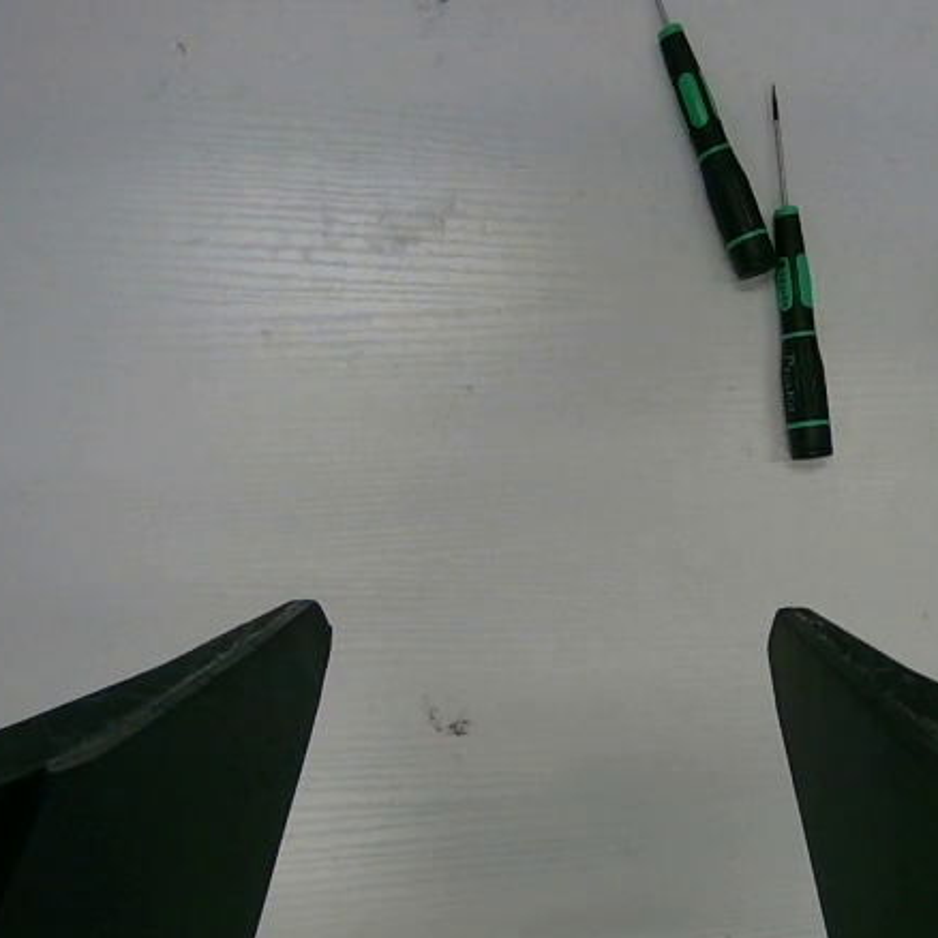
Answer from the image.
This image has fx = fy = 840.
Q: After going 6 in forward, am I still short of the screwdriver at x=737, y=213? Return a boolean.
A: true
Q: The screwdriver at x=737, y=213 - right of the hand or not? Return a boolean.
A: true
